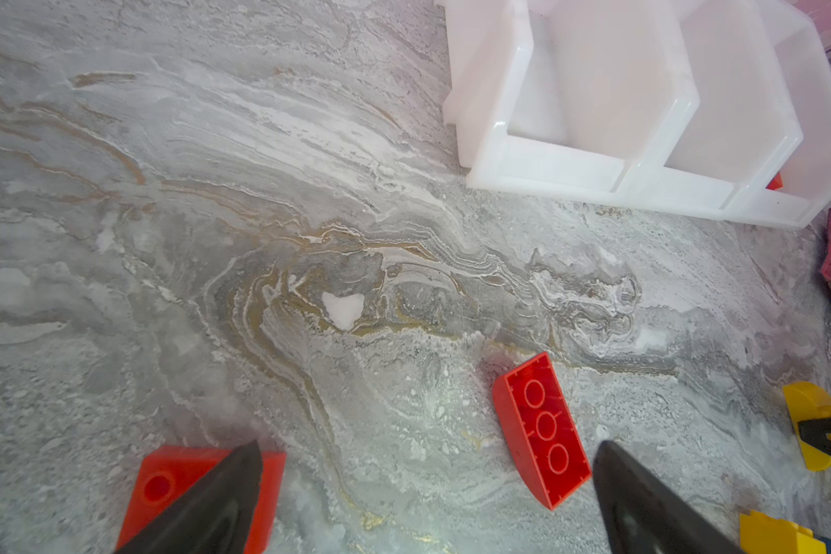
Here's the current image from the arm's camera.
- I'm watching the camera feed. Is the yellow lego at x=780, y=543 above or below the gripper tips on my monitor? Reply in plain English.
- The yellow lego at x=780, y=543 appears below the gripper tips in the image.
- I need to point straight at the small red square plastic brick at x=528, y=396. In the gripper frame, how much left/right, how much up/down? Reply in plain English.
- The in-plane displacement from the gripper axis to the small red square plastic brick at x=528, y=396 amounts to 5.7 centimeters to the right and 5.7 centimeters down.
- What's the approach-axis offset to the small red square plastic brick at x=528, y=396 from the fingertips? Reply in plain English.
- The axial distance from the jaws to the small red square plastic brick at x=528, y=396 is 7.6 centimeters.
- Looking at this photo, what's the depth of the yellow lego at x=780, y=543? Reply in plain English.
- The yellow lego at x=780, y=543 appears at a camera distance of 22.6 centimeters.
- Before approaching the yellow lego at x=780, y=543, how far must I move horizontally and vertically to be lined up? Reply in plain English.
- The in-plane displacement between the gripper axis and the yellow lego at x=780, y=543 amounts to 23.3 centimeters to the right and 16.7 centimeters down.
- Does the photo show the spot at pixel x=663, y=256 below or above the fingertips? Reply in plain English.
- In the photo, the spot at pixel x=663, y=256 is above the fingertips.
